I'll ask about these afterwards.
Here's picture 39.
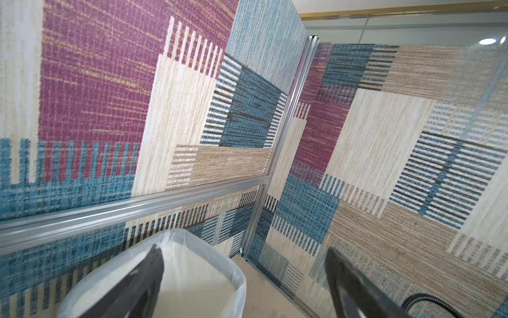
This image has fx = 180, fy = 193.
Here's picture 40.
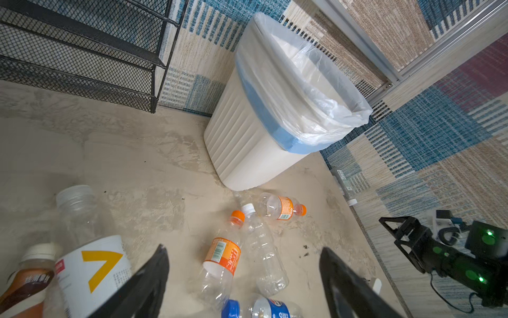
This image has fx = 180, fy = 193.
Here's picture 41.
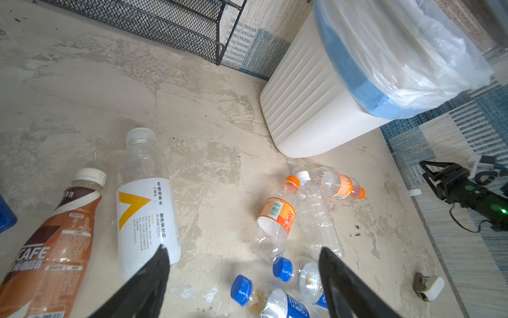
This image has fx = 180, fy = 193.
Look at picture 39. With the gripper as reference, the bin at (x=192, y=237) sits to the left.
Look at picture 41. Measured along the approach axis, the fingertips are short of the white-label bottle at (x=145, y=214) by ten centimetres.
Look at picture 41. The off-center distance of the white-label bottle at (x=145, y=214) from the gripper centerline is eleven centimetres to the left.
